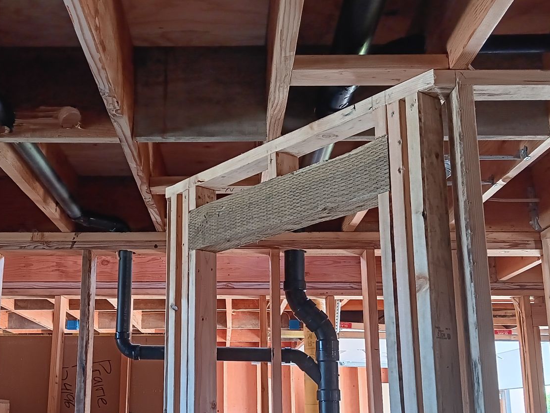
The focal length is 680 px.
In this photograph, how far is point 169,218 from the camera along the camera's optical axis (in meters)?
2.10

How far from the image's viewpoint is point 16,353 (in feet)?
15.6

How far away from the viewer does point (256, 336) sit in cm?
661

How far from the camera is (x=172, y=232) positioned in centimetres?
208

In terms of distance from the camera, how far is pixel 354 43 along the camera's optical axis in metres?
1.80

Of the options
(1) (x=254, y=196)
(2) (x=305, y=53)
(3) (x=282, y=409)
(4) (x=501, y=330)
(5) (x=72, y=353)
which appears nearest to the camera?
(1) (x=254, y=196)

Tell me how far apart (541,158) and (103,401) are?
3347 mm

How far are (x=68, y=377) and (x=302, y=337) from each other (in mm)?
1916

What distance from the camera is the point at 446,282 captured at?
1.36 meters

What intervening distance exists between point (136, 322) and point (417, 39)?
14.2ft

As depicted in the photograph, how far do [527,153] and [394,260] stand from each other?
1.15 meters

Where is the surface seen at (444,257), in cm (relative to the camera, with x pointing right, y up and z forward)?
(33, -10, 137)

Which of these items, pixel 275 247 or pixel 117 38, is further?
pixel 275 247

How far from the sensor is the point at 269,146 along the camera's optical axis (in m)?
1.80

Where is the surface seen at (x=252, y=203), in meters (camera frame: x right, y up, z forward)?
(-0.06, 0.01, 1.78)

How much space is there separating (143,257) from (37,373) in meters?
1.50

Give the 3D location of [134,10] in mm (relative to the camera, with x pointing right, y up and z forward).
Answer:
(-401, 556, 1938)

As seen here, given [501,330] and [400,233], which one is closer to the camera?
[400,233]

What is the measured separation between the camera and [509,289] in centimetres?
399

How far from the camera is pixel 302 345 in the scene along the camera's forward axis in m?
6.34

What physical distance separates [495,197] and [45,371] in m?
3.30

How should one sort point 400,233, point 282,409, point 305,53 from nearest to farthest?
point 400,233 → point 305,53 → point 282,409

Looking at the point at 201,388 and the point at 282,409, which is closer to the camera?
the point at 201,388
